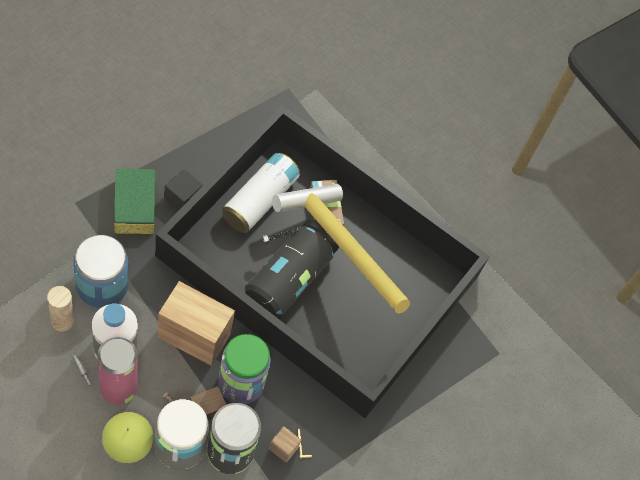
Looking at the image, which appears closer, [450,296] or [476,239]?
[450,296]

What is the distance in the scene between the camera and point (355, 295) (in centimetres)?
192.5

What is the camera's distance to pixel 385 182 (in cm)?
193.7

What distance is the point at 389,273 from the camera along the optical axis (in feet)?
6.40

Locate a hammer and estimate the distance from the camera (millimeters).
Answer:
(341, 237), 1841 millimeters

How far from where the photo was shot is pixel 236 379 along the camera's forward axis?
1739 millimetres

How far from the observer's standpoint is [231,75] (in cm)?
295.0

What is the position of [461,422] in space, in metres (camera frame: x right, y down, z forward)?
(0.208, 0.268, 1.859)

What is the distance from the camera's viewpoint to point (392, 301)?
5.739 feet

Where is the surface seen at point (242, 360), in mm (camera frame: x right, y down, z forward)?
(-106, 165, 1732)

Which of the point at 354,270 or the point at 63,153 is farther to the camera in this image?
the point at 63,153

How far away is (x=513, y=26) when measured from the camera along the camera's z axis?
3123 millimetres

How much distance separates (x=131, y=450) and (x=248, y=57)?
1.45 meters

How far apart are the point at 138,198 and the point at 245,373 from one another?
1.155 feet

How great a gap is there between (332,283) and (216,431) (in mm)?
351

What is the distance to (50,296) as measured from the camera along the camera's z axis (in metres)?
1.77

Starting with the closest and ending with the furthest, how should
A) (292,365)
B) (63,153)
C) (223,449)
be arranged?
(223,449) < (292,365) < (63,153)

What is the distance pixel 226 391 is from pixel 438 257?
0.41m
